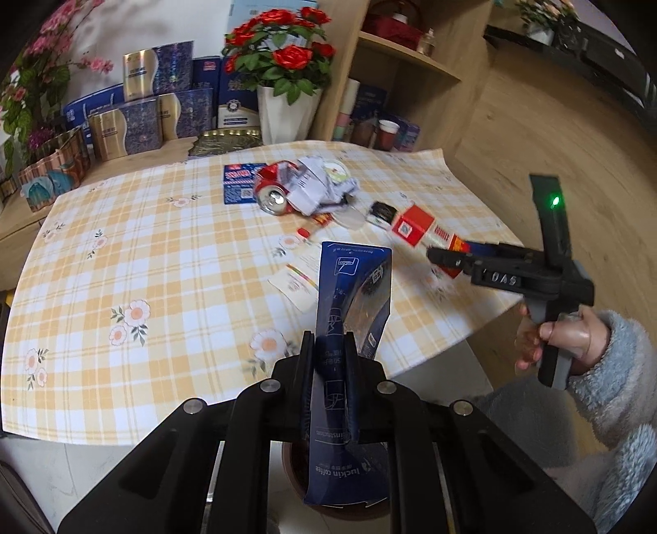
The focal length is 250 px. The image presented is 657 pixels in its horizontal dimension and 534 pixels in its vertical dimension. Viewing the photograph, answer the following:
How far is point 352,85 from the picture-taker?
21.81 inches

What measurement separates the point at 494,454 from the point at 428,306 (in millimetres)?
328

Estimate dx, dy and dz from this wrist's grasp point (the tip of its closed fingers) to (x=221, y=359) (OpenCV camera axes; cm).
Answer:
(-11.2, 5.7, 11.3)

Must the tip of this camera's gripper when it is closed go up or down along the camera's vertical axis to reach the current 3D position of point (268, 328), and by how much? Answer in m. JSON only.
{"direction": "down", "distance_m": 0.029}

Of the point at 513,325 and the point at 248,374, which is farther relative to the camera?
the point at 513,325

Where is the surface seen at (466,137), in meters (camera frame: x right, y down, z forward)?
(0.524, -0.508, 0.745)

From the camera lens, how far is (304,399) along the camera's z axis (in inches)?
2.82

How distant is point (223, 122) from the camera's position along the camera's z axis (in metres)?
0.693

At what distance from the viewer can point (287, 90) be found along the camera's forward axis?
0.439m

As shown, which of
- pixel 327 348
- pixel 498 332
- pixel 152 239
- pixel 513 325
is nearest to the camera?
pixel 327 348

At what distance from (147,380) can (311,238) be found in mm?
305

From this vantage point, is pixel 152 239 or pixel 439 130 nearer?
pixel 152 239

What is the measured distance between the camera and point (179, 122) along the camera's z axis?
583 mm

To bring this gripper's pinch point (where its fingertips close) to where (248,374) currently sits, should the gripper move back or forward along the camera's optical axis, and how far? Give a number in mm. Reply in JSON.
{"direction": "forward", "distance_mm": 110}

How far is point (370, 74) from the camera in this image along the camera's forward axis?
0.775 metres

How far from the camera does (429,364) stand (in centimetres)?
83.9

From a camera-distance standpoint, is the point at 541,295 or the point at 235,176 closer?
the point at 541,295

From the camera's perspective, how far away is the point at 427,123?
0.768 m

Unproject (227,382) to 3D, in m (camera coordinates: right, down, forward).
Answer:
(-0.102, 0.112, 0.229)

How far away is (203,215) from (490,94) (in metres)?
0.972

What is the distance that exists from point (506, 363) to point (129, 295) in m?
1.112

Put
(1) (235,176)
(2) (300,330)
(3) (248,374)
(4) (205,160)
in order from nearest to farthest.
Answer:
(3) (248,374)
(2) (300,330)
(1) (235,176)
(4) (205,160)

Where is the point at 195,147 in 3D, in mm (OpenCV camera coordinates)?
(-370, -352, 578)

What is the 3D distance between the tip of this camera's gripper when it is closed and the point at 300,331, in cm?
16.3

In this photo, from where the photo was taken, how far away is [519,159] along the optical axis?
58.3 centimetres

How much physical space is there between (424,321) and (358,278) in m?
0.249

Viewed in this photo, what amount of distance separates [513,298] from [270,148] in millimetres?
664
